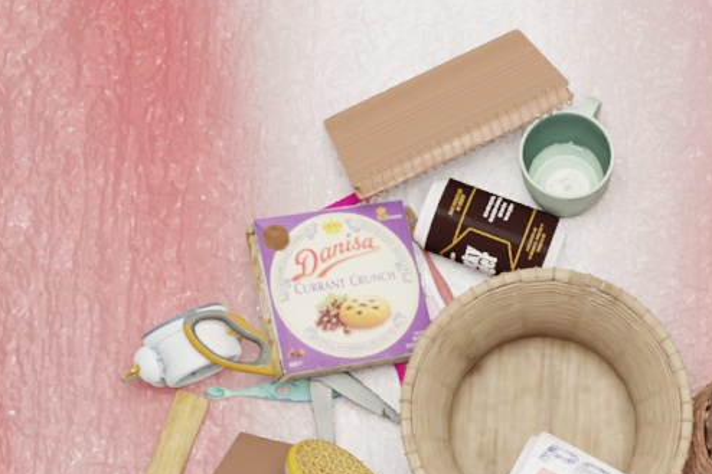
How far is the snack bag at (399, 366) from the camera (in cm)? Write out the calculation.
Opposite edges: (328, 204), (405, 379)
Physical size across the view ≈ 18.0 cm
Size in pixels = sqrt((405 - 328)^2 + (379 - 204)^2) = 191 px
Focal length ≈ 1320 px
Distance from the camera = focal length * physical size / size in pixels = 1320 * 18.0 / 191 = 124.4 cm
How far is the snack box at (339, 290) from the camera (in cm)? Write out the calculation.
Opposite edges: (260, 304), (421, 274)
Physical size across the view ≈ 14.7 cm
Size in pixels = sqrt((421 - 260)^2 + (304 - 274)^2) = 164 px
Distance from the camera = focal length * physical size / size in pixels = 1320 * 14.7 / 164 = 118.3 cm
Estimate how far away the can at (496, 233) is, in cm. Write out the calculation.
Opposite edges: (420, 210), (553, 257)
Physical size across the view ≈ 13.0 cm
Size in pixels = sqrt((553 - 420)^2 + (257 - 210)^2) = 141 px
Distance from the camera = focal length * physical size / size in pixels = 1320 * 13.0 / 141 = 121.7 cm
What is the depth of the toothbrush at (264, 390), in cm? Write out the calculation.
Opposite edges: (203, 390), (310, 390)
Physical size across the view ≈ 9.9 cm
Size in pixels = 310 - 203 = 107 px
Distance from the camera = focal length * physical size / size in pixels = 1320 * 9.9 / 107 = 122.1 cm
